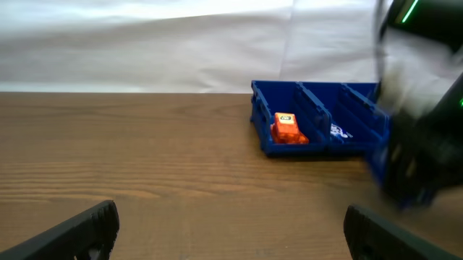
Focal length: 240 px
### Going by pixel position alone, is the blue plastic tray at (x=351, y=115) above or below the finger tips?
Above

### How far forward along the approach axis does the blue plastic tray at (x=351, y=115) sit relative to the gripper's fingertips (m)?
0.367 m

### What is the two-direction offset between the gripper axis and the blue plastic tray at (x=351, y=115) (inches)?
Right by 8.7 in; down by 4.1 in

